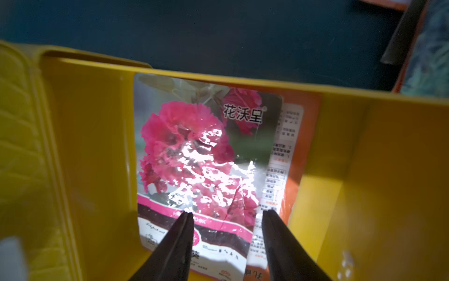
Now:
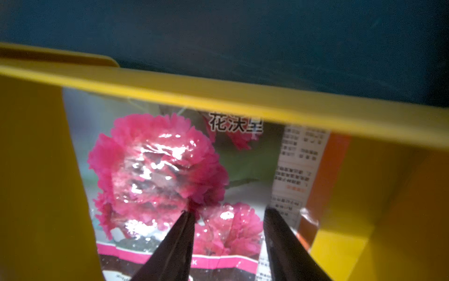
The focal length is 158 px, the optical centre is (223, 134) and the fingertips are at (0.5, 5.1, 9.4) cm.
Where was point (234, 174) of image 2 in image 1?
[238, 153]
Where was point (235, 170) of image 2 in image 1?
[239, 150]
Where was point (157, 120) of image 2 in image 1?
[189, 107]
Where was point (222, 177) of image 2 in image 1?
[230, 154]
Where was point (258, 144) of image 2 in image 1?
[257, 131]
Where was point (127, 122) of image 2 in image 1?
[170, 106]
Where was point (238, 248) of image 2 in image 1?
[238, 217]
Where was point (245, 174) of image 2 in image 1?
[247, 154]
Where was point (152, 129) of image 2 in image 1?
[185, 113]
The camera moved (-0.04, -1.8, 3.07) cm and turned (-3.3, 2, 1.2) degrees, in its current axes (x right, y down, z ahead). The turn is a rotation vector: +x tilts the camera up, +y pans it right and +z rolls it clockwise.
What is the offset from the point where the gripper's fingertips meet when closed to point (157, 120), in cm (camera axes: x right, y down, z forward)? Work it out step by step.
In image 1: (189, 107)
Lens distortion: small, but non-square pixels can throw off triangulation
Depth by eye ≈ 8.7 cm
Right of the camera = (x − centre x) × depth ÷ focal length = (157 − 223) × 8.7 ÷ 158 = -3.6 cm
Down from the camera = (y − centre y) × depth ÷ focal length = (120 − 134) × 8.7 ÷ 158 = -0.8 cm
From the fingertips = (right, down, depth) − fingertips = (-3.6, -0.8, 8.7) − (0.5, 5.1, 9.4) = (-4.1, -5.9, -0.7) cm
Is that point where the fingertips would close? no
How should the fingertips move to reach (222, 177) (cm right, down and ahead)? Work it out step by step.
In image 1: (230, 154)
Lens distortion: small
Corrected for the turn = (230, 154) rotated by (3.3, -2, -1.2) degrees = (225, 145)
Disparity in y = 145 − 177 = -32 px
Pixels from centre = 145 − 134 = 11 px
Depth = (focal length × move down − pixels from centre × move ahead) ÷ disparity = (158 × (-1.8) − 11 × 3.07) ÷ (-32) = (-284.4 − 33.77) ÷ (-32) = -318.17 ÷ (-32) = 9.9 cm
Right of the camera ≈ -0.1 cm
Down from the camera ≈ 2.5 cm
From the fingertips = (right, down, depth) − fingertips = (-0.1, 2.5, 9.9) − (0.5, 5.1, 9.4) = (-0.6, -2.6, 0.5) cm
Is that point where the fingertips would close? no
